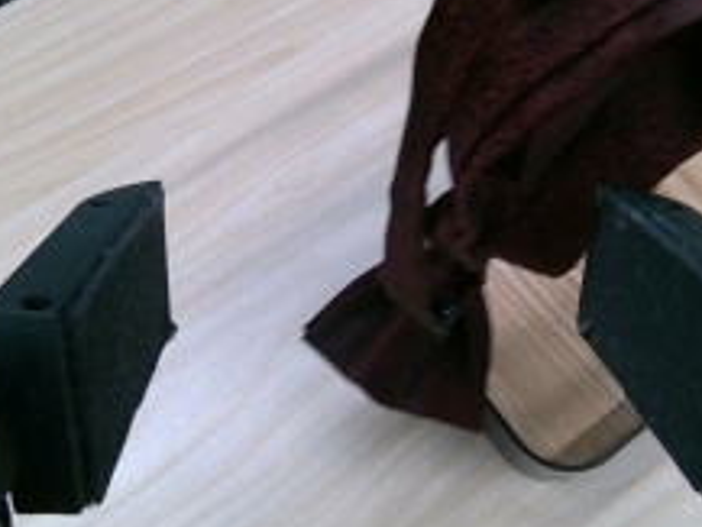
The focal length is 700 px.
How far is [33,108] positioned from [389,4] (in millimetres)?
173

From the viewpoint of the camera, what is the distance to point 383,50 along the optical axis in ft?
1.053

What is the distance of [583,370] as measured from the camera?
9.73 inches

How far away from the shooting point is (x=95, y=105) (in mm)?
315

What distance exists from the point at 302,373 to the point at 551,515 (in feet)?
0.319

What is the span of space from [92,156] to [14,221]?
0.042 meters

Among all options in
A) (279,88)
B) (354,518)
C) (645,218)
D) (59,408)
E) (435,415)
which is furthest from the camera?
(279,88)

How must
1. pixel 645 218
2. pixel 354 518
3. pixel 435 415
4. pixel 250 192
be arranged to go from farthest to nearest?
pixel 250 192, pixel 354 518, pixel 435 415, pixel 645 218

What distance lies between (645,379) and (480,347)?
0.097 meters

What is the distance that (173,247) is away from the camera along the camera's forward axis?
0.284 metres

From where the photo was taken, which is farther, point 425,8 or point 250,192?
point 425,8

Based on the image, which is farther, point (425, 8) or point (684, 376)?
point (425, 8)

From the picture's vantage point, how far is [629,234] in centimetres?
9.6

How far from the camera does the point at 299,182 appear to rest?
11.56 inches

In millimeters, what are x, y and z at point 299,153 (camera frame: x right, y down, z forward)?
(-22, -47, 300)

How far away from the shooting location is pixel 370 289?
20.2cm

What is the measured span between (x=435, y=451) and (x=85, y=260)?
0.614 ft

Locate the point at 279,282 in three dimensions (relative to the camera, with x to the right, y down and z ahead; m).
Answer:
(-0.028, 0.007, 0.275)

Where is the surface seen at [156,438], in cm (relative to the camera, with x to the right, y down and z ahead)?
(-7.0, 6.2, 25.2)

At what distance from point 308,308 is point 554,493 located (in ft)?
0.353

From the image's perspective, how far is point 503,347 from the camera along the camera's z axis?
251 mm

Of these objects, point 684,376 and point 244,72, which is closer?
point 684,376

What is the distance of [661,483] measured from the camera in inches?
9.41
